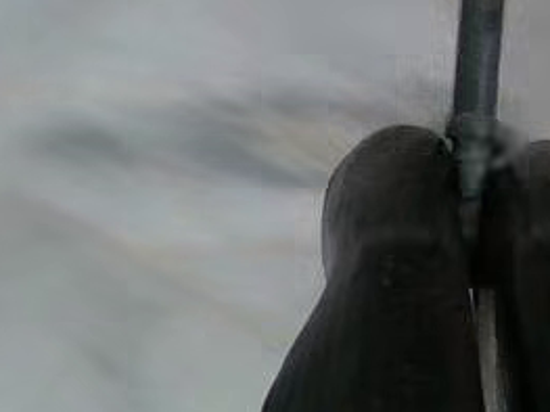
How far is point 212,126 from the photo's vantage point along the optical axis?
66.4 cm

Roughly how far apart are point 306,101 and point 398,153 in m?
0.553

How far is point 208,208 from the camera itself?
67.1 centimetres

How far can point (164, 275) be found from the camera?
0.697 m

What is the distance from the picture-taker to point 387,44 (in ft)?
2.055

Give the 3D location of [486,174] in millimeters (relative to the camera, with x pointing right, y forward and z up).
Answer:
(23, 89, 3)

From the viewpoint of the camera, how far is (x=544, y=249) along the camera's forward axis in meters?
0.072

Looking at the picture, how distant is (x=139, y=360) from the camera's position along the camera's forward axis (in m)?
0.734

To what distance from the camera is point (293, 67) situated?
0.641 m

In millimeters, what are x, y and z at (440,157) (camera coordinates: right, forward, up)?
(18, 91, 5)

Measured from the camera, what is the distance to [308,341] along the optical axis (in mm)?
69

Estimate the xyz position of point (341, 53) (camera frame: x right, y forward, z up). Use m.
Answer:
(0.050, 0.633, 0.116)

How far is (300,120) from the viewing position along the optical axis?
0.643 m
